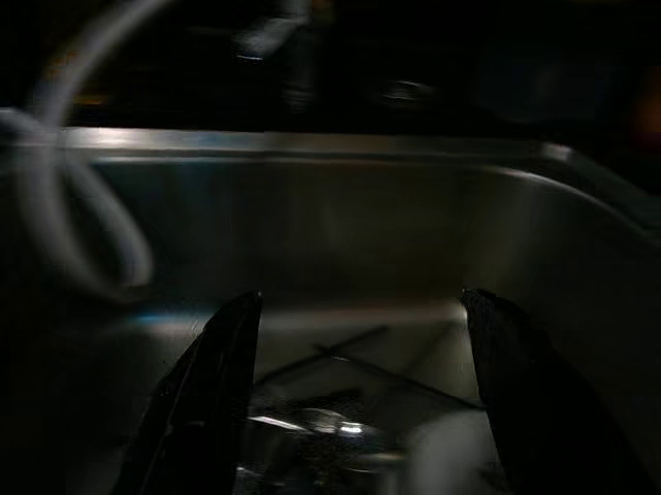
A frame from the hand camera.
Prompt: What's the camera depth reading for the spot at (557, 221)? Roughly is fine. Don't use digits.
Response: thirty-nine centimetres

Prompt: The spot at (383, 318) farther than the spot at (373, 163) by? Roughly is fine. Don't use digits.
Response: nine centimetres

Prompt: Straight-line distance, the spot at (376, 351) to the spot at (254, 310)? Roughly is fine. Don't use digits.
Response: thirty-seven centimetres

Prompt: What is the distance between the camera and the spot at (376, 351)? Roughly is fine. Don't use digits.
Response: forty-five centimetres

